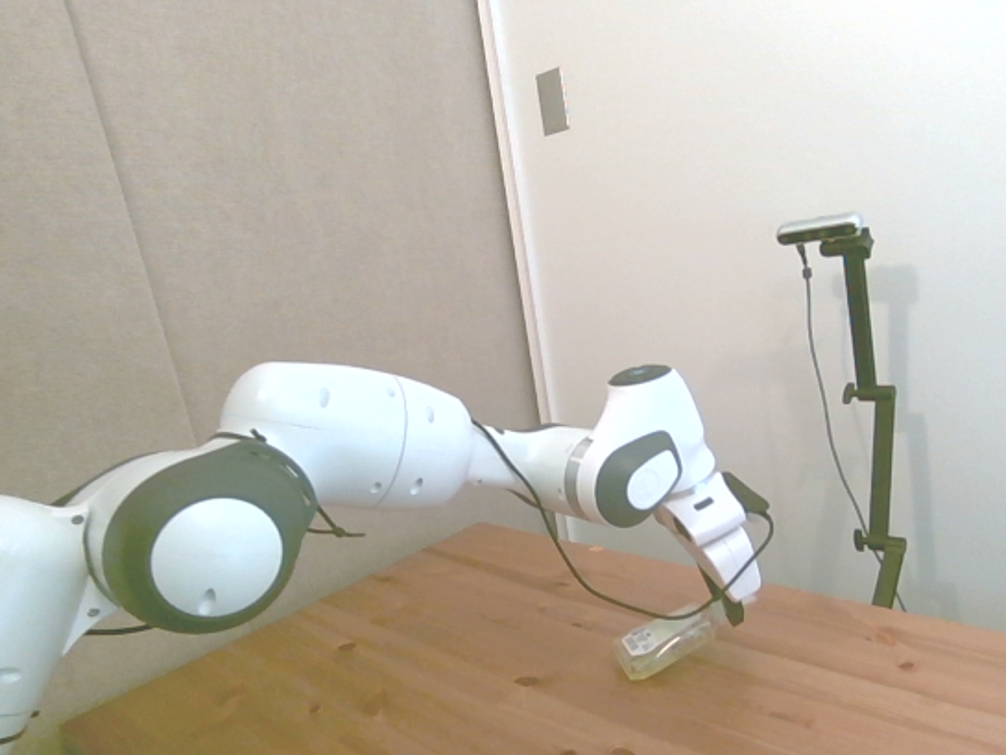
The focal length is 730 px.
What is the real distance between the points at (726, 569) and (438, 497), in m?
0.328
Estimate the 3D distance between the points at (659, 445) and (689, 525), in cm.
10.0
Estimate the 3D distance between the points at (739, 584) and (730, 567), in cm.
2.3
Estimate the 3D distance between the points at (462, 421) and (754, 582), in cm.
37.0
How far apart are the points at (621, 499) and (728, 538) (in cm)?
13.8
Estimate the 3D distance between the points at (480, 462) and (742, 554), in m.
0.286
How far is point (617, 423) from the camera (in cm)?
72.3
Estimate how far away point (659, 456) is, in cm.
71.2
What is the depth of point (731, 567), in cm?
75.6
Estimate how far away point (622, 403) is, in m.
0.732
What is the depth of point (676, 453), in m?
0.729
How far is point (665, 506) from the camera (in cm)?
78.8
